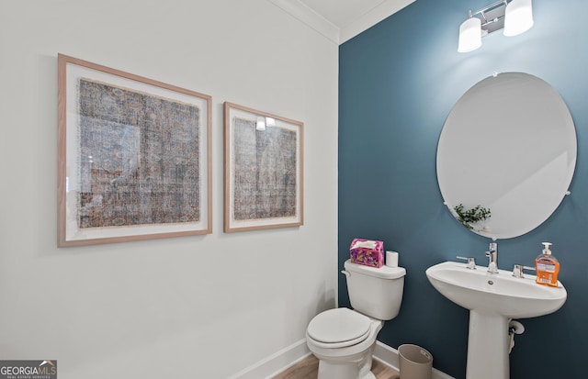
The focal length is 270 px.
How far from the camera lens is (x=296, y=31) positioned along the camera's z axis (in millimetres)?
2031

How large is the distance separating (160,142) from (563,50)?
6.73ft

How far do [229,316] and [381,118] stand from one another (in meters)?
1.75

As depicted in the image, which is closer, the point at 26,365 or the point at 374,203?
the point at 26,365

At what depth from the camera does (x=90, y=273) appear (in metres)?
1.19

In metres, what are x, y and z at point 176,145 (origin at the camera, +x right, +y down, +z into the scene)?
(-0.63, -0.24, 1.44)

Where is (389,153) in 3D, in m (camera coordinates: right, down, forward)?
(0.71, -0.27, 2.01)

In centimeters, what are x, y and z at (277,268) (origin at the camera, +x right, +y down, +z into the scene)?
(-11, 56, 190)

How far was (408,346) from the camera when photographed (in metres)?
1.83

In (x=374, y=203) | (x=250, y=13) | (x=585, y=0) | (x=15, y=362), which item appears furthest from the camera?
(x=374, y=203)

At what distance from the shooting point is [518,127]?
146 centimetres

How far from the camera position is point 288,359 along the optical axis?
1.94 m

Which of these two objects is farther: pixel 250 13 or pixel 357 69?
pixel 357 69

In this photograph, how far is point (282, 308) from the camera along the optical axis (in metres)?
1.92

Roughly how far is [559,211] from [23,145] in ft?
7.89

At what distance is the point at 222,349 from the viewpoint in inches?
63.4

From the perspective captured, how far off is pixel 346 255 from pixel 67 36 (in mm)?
2198

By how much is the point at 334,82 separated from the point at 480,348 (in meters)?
2.10

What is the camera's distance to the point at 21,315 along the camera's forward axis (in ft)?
3.43

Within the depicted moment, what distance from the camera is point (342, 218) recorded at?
2.36 meters

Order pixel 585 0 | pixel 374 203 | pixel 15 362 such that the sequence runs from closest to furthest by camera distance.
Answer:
pixel 15 362 < pixel 585 0 < pixel 374 203

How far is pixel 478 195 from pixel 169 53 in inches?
75.4

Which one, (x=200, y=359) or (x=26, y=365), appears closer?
(x=26, y=365)
